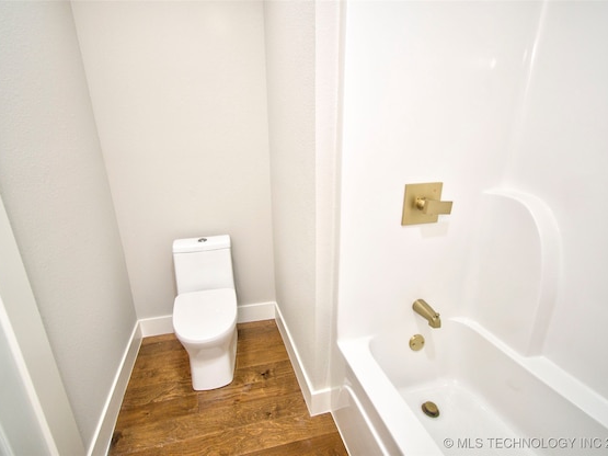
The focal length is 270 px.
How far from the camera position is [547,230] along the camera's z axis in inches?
38.0

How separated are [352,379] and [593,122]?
1.12m

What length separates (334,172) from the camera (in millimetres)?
945

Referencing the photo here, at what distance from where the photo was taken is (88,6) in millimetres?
1223

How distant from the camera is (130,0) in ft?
4.14

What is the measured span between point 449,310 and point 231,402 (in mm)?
1138

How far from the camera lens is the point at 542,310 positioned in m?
0.99

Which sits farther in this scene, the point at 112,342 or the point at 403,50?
the point at 112,342

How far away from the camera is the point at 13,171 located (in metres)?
0.72

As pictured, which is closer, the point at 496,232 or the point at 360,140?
the point at 360,140

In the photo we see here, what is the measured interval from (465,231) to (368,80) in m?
0.73

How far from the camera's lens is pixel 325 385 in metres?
1.25

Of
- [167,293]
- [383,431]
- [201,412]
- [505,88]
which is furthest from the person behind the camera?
[167,293]

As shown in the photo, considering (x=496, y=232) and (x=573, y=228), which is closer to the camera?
(x=573, y=228)

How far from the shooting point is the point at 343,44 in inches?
31.6

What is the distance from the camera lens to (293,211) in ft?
4.12

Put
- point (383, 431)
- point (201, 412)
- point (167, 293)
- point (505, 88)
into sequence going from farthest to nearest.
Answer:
point (167, 293) > point (201, 412) > point (505, 88) > point (383, 431)

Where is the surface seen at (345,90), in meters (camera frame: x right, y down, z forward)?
(0.12, -0.43, 0.84)

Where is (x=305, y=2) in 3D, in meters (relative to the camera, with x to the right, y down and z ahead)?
(0.00, -0.73, 0.87)

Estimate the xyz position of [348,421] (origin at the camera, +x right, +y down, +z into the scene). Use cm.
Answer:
(17, 78, 109)

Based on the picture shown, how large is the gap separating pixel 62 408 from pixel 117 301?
2.12ft

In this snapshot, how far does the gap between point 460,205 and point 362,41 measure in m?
0.71

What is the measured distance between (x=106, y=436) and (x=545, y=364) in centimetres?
175
